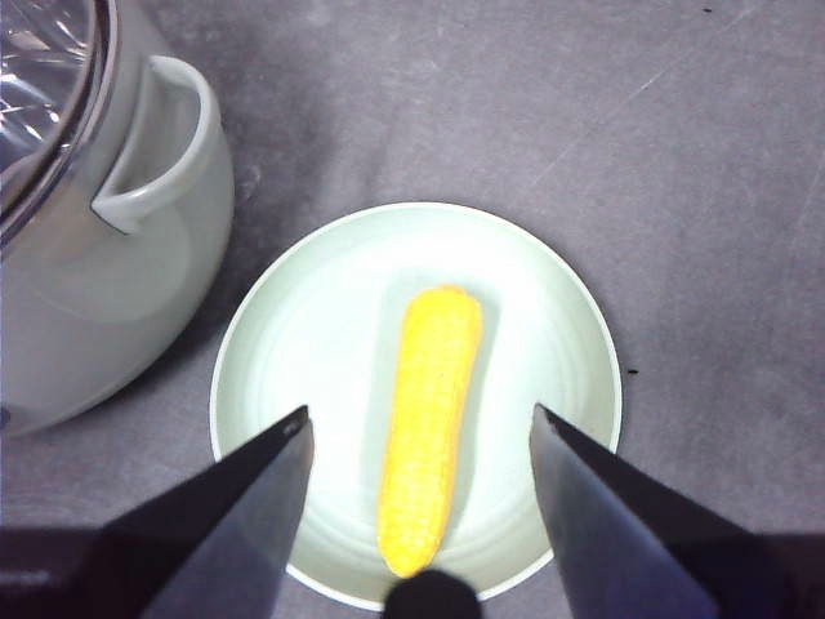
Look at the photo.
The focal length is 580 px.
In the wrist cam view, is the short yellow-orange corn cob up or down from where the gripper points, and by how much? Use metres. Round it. 0.07 m down
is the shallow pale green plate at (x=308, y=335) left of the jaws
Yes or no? Yes
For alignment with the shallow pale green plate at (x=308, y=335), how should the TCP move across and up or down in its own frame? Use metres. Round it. 0.06 m left; 0.06 m down
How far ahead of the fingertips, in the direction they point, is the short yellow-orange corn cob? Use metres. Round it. ~0.11 m
